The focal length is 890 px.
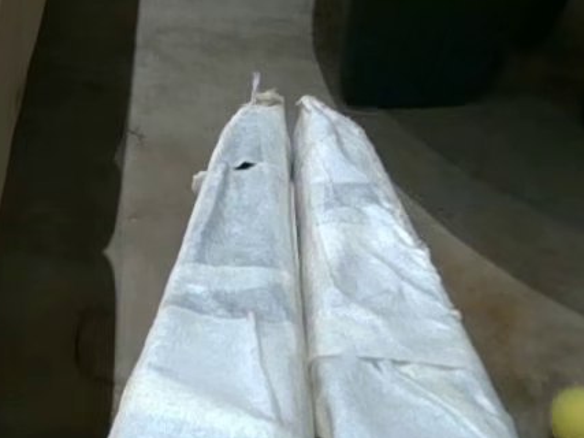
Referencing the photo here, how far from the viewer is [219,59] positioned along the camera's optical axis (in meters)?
1.278

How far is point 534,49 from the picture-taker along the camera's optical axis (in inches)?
57.47

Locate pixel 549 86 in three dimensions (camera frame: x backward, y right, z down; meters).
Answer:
(-1.398, 0.392, -0.205)

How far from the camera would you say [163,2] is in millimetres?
1348

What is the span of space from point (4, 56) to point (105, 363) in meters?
0.363

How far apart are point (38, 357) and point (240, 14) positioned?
69.6 cm

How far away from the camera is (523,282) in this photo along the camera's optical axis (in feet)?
3.601

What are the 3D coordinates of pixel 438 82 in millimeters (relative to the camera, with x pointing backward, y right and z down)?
(-1251, 200, -191)

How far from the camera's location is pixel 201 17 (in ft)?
4.400

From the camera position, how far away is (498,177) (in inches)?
48.12

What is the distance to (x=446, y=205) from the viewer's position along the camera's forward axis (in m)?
1.161

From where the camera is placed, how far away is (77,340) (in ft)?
2.954

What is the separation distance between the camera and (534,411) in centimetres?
96.8

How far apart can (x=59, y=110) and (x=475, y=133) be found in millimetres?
582

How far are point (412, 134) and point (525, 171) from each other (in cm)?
16.1

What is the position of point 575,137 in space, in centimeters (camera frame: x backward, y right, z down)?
(-132.4, 40.6, -12.0)
